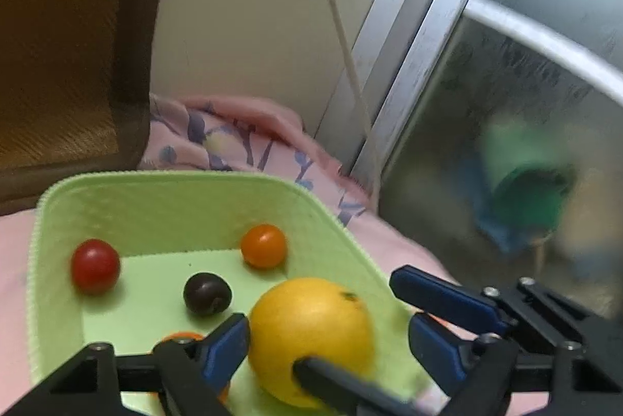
With respect to the large yellow citrus, is the green basket located at x=173, y=227 on the right or the left as seen in the photo? left
Does the orange located at x=264, y=247 stay within the width that fits between gripper fingers opened to 2 centimetres? no
To put the large yellow citrus at the orange located at x=264, y=247, which way in the frame must it move? Answer with up or down. up
Which way does the green basket located at x=173, y=227 have to go in the picture to reach the large yellow citrus? Up or down? down
Versus the large yellow citrus, is the green basket located at x=173, y=227 closer or farther in camera depth? farther
